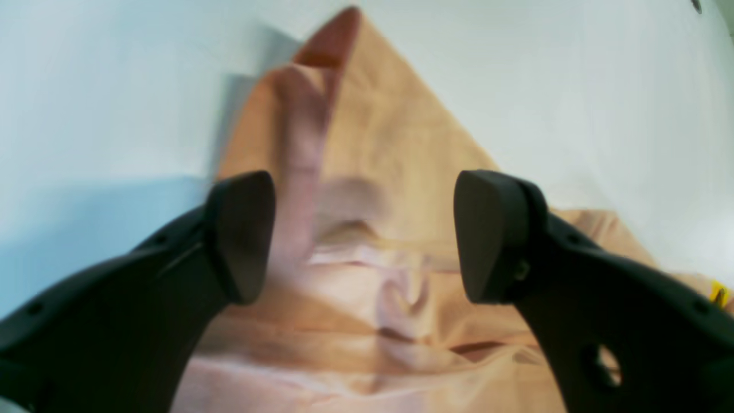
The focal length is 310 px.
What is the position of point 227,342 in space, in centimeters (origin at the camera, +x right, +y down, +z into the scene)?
(-5.8, 5.3, 12.4)

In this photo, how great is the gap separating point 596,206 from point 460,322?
14.9 cm

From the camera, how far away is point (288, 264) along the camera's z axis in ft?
0.451

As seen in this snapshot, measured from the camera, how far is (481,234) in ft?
0.276

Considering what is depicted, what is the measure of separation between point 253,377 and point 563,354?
0.374 ft

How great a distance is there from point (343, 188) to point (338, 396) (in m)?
0.095

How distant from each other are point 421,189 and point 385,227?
30mm

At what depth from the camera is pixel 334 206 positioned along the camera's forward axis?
148 mm

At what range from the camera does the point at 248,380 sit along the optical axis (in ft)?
0.413

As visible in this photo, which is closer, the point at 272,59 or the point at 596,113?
the point at 272,59

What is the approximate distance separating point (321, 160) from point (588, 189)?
0.200 meters

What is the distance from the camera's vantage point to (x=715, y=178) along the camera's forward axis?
12.47 inches

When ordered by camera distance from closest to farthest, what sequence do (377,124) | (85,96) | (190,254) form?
1. (190,254)
2. (85,96)
3. (377,124)

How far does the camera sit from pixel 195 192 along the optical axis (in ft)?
0.417

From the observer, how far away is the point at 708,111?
328 millimetres

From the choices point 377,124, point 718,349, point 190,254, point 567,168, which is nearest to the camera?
point 718,349

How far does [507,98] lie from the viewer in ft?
0.675

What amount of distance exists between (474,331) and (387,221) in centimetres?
7.8

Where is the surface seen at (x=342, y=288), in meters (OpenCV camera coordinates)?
(-0.014, 0.037, 0.145)

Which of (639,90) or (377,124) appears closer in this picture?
(377,124)

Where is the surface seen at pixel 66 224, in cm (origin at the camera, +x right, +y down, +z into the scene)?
(-11.0, 0.5, 11.0)

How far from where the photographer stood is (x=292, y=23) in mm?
152

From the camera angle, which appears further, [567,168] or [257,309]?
[567,168]
